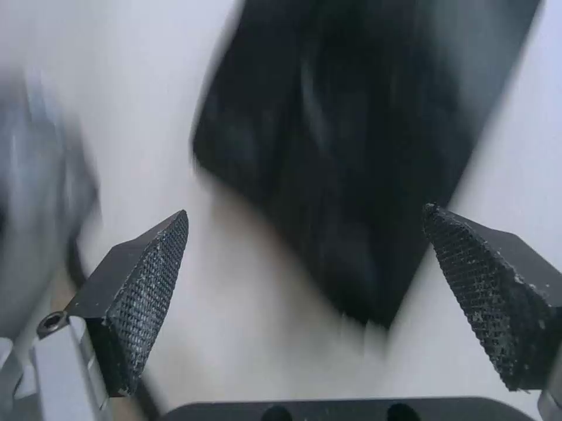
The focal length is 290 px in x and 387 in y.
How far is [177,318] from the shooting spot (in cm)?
50.8
